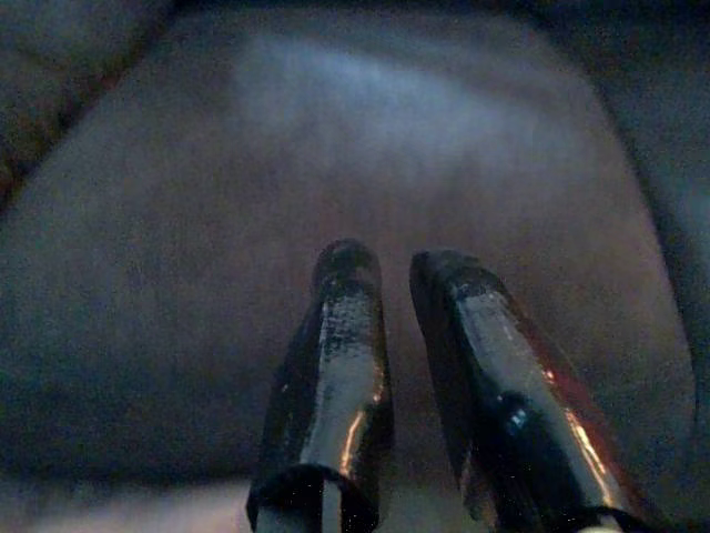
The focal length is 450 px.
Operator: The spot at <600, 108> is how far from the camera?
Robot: 17.4 inches
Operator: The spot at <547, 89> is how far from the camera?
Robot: 17.3 inches
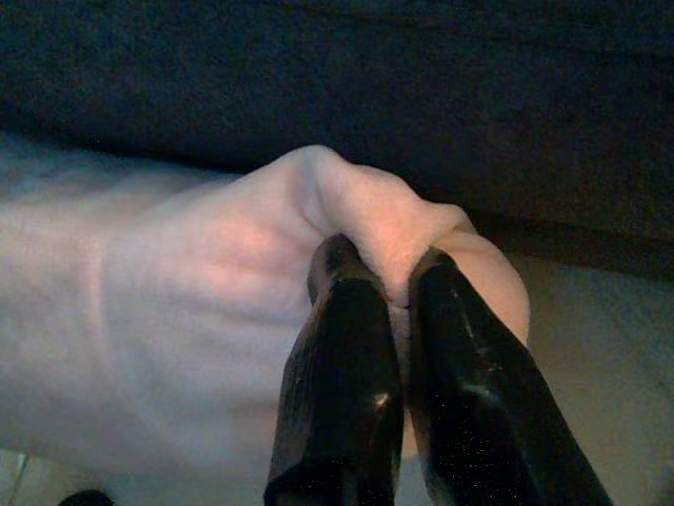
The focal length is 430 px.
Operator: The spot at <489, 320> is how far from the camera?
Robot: 2.6 inches
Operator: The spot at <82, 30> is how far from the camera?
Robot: 4.5 inches
